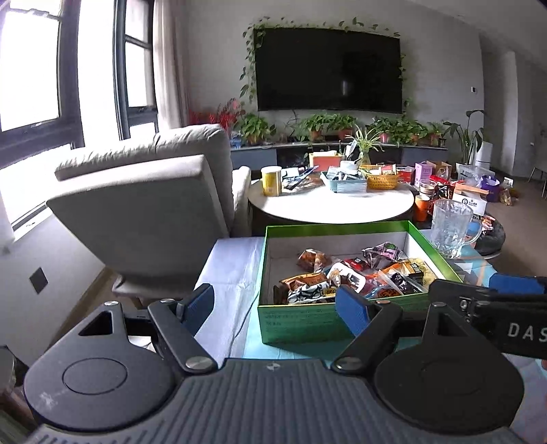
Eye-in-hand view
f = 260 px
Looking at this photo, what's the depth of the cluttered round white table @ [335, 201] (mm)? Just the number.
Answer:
997
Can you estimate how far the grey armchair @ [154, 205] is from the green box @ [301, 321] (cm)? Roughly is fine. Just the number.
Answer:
51
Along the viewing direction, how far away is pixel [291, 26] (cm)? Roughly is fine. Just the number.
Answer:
202
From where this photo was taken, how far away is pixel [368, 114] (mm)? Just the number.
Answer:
2462
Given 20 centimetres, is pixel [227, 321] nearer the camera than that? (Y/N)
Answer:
N
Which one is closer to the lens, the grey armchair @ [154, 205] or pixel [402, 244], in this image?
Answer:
pixel [402, 244]
